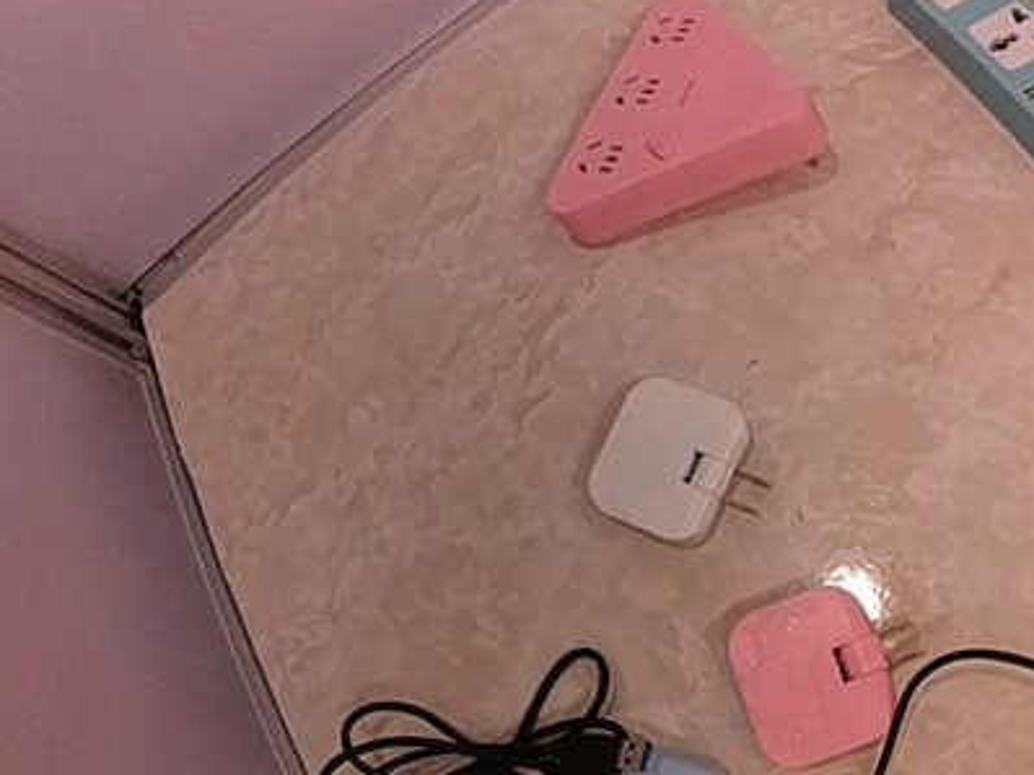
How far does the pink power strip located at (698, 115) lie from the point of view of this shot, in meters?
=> 0.400
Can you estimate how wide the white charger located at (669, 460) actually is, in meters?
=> 0.058
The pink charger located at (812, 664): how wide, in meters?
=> 0.058
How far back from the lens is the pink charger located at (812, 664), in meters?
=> 0.350
